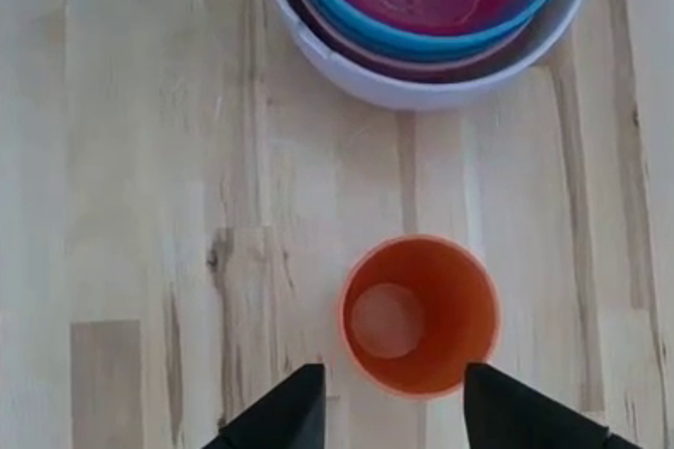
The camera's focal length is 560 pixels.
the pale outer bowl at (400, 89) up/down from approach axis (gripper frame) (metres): up 0.055
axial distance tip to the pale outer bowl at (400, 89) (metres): 0.212
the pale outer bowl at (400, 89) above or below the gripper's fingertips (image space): above
